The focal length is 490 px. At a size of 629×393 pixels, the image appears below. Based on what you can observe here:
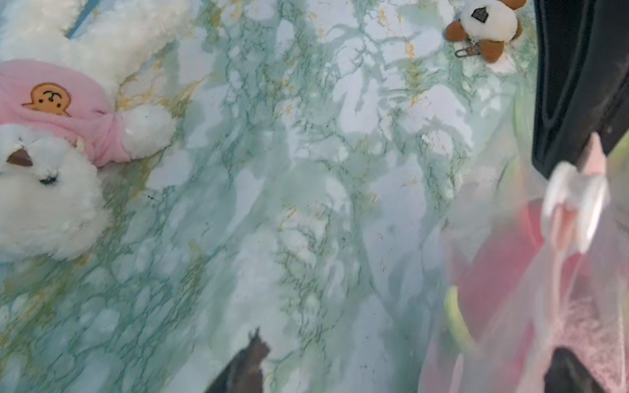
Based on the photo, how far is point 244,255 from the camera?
0.477m

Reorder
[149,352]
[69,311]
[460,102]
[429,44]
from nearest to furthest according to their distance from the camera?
[149,352]
[69,311]
[460,102]
[429,44]

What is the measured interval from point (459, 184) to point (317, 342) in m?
0.189

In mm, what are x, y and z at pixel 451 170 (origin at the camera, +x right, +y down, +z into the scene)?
(142, -26, 481)

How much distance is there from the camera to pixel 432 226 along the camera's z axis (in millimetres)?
458

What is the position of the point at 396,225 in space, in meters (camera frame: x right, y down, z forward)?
(0.081, 0.023, 0.464)

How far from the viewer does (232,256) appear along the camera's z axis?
479mm

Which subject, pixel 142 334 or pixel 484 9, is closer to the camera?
pixel 142 334

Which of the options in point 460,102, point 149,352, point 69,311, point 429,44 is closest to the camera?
point 149,352

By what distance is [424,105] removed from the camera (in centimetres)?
52.6

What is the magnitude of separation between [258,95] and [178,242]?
0.575ft

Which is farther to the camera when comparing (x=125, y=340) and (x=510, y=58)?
(x=510, y=58)

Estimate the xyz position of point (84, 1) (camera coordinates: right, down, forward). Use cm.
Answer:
(-25.1, -20.7, 55.9)

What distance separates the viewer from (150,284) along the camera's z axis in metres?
0.480

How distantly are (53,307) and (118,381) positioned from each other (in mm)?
95

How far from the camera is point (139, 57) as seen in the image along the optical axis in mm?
573

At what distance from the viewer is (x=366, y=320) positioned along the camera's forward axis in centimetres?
43.0

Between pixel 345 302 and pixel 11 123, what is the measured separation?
0.316 metres

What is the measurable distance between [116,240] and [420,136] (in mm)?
310

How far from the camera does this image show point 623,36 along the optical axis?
0.332 ft

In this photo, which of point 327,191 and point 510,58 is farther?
point 510,58

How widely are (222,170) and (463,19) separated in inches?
12.68

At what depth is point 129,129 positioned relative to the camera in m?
0.526
